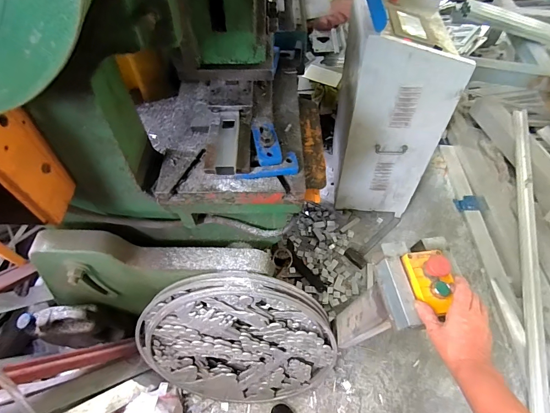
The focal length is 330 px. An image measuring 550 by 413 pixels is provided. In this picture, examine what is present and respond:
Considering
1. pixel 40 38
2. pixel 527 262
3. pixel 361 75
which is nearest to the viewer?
pixel 40 38

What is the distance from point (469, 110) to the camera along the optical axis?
184.8 cm

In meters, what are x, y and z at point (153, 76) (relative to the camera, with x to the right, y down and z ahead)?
(-0.335, -0.357, 0.884)

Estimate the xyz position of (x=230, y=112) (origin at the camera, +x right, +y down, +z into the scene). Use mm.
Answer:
(-100, -210, 721)

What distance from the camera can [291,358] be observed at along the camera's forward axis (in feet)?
3.435

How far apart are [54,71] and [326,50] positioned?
2.136m

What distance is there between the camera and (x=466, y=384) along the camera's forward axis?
432mm

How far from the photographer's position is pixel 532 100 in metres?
1.773

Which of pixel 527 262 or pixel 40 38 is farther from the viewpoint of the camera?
pixel 527 262

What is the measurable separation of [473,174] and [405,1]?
2.966 ft

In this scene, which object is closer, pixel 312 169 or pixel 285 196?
pixel 285 196

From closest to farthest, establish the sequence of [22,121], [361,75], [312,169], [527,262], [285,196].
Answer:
[22,121] < [285,196] < [312,169] < [361,75] < [527,262]

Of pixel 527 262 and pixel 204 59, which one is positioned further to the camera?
pixel 527 262

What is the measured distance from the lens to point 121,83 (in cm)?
59.5

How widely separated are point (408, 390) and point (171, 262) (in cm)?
97.2

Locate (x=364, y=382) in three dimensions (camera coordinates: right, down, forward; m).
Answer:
(0.330, 0.650, 1.232)

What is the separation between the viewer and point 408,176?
1344 millimetres

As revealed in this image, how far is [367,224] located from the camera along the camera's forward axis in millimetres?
1558

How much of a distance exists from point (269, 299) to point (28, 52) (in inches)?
29.90

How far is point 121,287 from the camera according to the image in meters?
1.006

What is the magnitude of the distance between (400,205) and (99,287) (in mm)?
1250

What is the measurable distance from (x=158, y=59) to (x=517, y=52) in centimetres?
207.6

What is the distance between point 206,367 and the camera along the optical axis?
1078 millimetres
